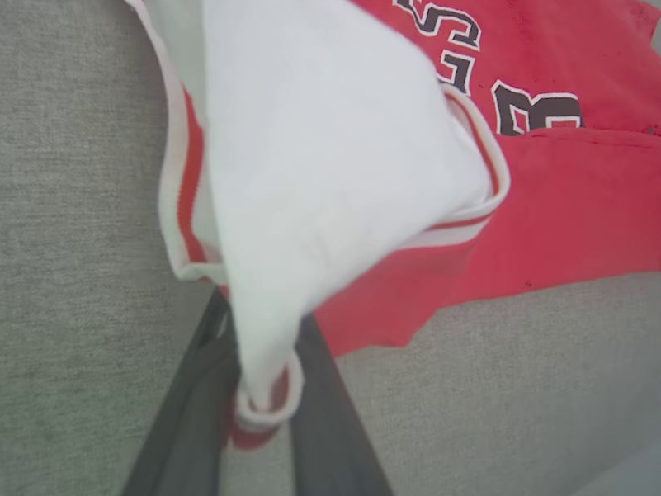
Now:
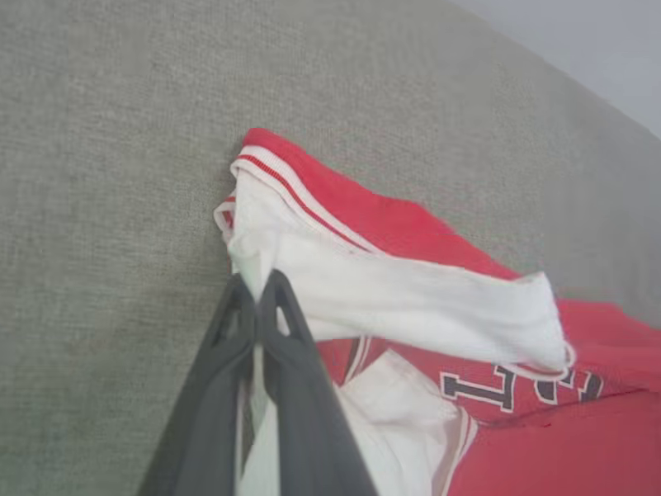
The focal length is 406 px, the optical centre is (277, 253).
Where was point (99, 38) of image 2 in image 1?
out of view
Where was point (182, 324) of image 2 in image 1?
[32, 223]
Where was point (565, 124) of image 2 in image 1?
out of view
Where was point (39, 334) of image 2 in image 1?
out of view
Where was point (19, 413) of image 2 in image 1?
out of view
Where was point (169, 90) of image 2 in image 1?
out of view
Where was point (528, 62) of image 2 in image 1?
out of view
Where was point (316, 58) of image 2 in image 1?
out of view
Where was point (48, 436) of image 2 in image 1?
out of view
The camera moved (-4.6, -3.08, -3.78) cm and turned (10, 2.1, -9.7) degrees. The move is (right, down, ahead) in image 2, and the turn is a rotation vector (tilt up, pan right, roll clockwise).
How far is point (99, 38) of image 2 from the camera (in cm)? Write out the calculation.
Match in image 1: out of view, so can't triangulate
Depth ≈ 18.7 cm
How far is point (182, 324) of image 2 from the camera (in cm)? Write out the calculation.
Match in image 1: (32, 223)
Lens distortion: small
Corrected for the turn = (32, 223) rotated by (-10, -2.1, 9.7) degrees = (16, 251)
Disparity in x = 16 - 182 = -166 px
Pixels from centre = 16 - 277 = -261 px
Depth = (focal length * move right - pixels from centre * move ahead) / disparity = (406 * (-4.6) - (-261) * (-3.78)) / (-166) = (-1867.6 - 986.58) / (-166) = -2854.18 / (-166) = 17.2 cm
